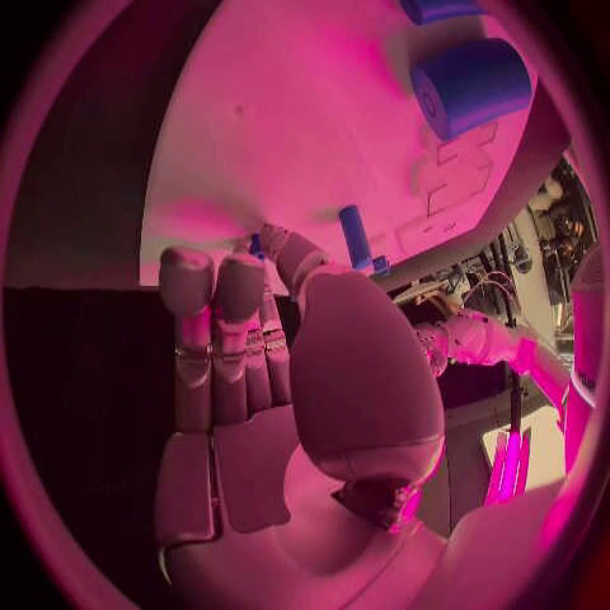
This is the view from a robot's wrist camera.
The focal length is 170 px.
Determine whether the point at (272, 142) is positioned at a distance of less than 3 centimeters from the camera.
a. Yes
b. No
b
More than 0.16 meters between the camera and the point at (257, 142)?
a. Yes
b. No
b
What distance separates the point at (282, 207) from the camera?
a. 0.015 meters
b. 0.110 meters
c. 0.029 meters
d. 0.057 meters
b
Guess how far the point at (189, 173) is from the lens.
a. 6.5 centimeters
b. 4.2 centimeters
a
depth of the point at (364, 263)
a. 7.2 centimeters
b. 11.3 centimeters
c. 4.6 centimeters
b
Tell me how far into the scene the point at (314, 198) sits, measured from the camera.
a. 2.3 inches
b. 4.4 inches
b
